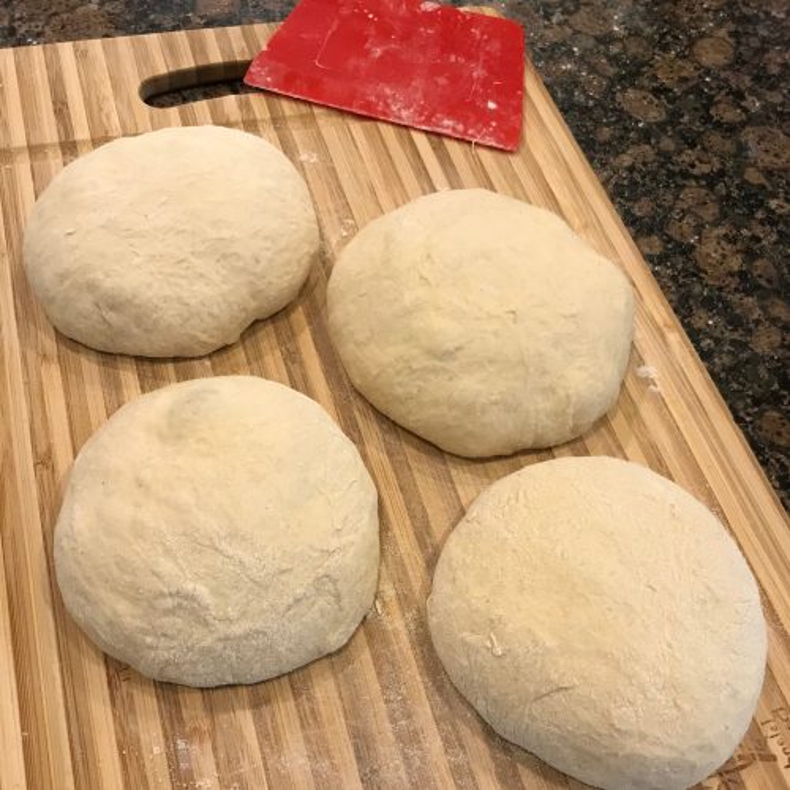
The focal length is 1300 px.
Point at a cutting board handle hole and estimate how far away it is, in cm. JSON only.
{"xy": [195, 84], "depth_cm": 76.5}
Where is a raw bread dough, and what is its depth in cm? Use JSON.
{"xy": [217, 534], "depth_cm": 55.9}
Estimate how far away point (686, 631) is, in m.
0.554
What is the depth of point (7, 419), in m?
0.623
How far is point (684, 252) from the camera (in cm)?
78.2
